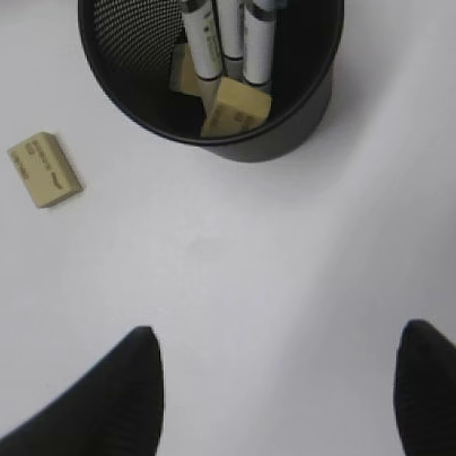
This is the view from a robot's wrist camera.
If I wanted my jaws lined up with the white pen at 256,23, how far would I slide sideways? I need it in m. The TCP must translate sideways to align with the white pen at 256,23, by 0.006 m to the left.
L/R offset to the eraser at 38,158 from the tips? I need it in m. The left/right displacement of the eraser at 38,158 relative to the tool tip is 0.111 m to the left.
how far forward must the claw go to be level with the white pen at 256,23
I need it in m. Along the tool axis, the white pen at 256,23 sits beyond the tool tip by 0.096 m.
Tell me the along-axis distance from the gripper's tips to the eraser at 38,158. I need it in m. Depth-wise, along the approach, the eraser at 38,158 lies in front of the fingers by 0.160 m.
vertical gripper-frame offset to the white pen at 256,23? I need it in m. The TCP, moving up or down in the tool frame to center on the white pen at 256,23, needs to go 0.066 m up.
